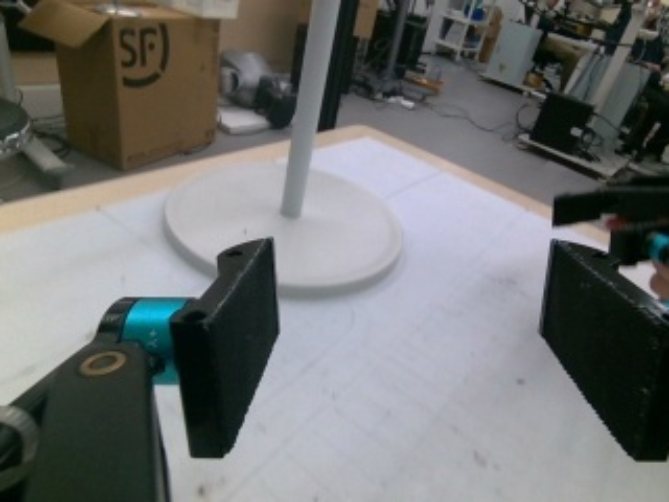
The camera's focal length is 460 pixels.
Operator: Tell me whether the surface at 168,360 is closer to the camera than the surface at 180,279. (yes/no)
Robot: Yes.
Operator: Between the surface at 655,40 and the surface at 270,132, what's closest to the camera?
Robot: The surface at 270,132.
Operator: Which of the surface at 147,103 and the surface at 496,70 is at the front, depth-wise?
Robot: The surface at 147,103.
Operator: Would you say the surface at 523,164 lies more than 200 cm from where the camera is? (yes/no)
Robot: Yes.
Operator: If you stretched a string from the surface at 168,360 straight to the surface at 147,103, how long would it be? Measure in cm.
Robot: 183 cm.
